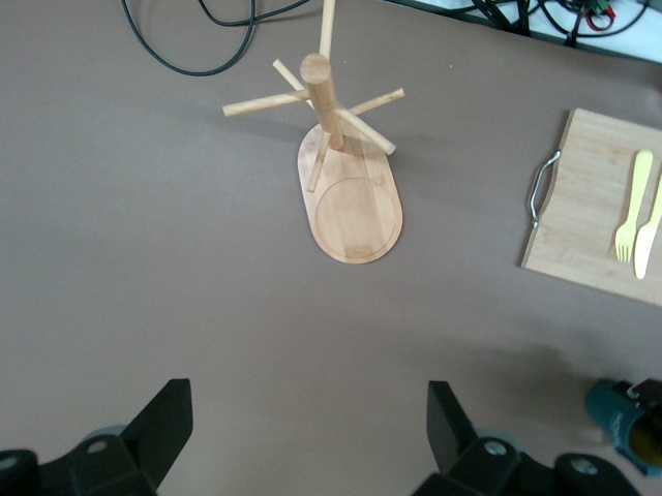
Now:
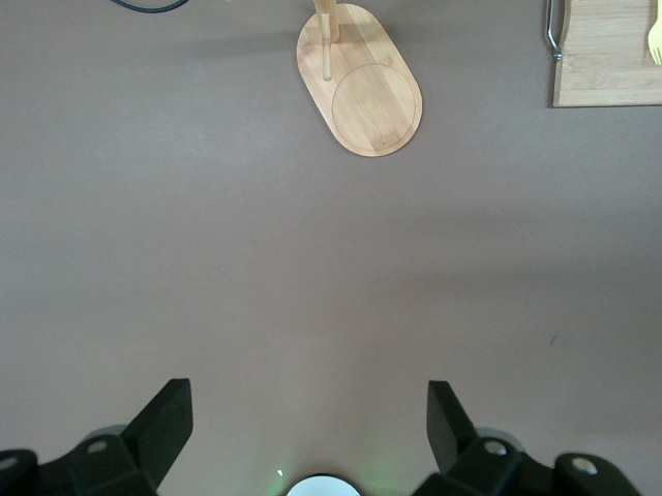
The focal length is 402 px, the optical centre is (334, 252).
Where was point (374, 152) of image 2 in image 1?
[345, 258]
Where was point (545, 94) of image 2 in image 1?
[516, 253]
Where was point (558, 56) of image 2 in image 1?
[534, 224]
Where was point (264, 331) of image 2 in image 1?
hidden
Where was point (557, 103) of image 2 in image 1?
[524, 265]
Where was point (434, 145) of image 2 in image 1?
[403, 268]
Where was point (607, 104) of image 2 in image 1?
[569, 281]
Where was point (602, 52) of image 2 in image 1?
[574, 233]
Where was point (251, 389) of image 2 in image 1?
hidden
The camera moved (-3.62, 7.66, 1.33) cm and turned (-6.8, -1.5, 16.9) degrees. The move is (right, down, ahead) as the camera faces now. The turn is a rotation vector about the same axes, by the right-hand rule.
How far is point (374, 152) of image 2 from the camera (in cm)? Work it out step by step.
Match in image 1: (345, 258)
Lens distortion: small
Without the rotation = (345, 258) rotated by (6.8, 1.5, -16.9) degrees = (350, 206)
Parallax in y = 206 - 152 = 54 px
Pixels from centre = 206 - 252 = -46 px
Depth = (focal length × move down - pixels from centre × move ahead) / parallax = (402 × 7.66 - (-46) × 1.33) / 54 = (3079.32 - (-61.18)) / 54 = 3140.5 / 54 = 58.2 cm
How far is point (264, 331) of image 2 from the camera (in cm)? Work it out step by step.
Match in image 1: hidden, so can't triangulate
Depth by eye ≈ 65.6 cm
